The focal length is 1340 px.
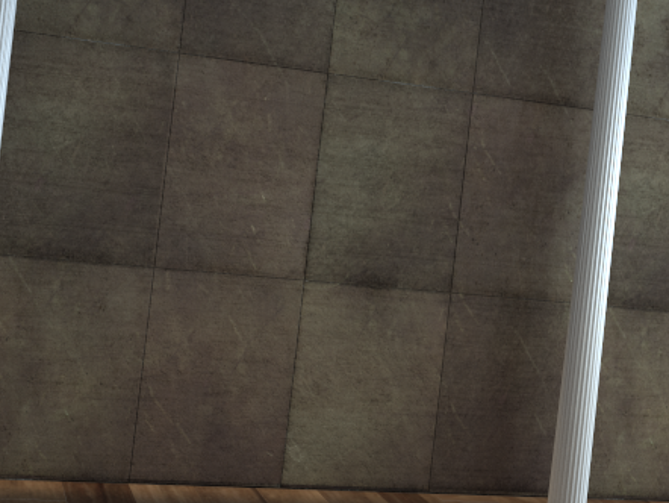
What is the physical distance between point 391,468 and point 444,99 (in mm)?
1843

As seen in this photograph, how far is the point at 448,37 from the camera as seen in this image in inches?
260

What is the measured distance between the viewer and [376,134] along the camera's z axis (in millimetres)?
6546

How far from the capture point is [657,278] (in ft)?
23.0

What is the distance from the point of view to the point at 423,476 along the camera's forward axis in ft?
22.2

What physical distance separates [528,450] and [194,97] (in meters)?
2.46

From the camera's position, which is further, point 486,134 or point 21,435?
point 486,134

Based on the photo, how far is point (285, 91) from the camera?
6.42 m

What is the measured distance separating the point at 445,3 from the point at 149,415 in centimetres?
244

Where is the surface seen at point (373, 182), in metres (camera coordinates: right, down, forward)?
(0.19, -0.34, 6.56)

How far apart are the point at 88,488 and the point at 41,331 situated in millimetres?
738

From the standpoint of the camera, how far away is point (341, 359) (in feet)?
21.7

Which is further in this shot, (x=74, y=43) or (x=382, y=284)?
(x=382, y=284)

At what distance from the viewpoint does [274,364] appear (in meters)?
6.52

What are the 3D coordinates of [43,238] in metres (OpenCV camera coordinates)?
(-1.31, -0.06, 6.19)

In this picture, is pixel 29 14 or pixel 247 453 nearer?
pixel 29 14

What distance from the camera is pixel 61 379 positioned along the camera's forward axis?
20.6 feet

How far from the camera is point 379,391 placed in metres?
6.66

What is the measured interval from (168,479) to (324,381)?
0.86m

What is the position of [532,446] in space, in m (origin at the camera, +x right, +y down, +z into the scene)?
(1.01, 0.99, 6.90)

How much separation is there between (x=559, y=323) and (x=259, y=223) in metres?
1.65
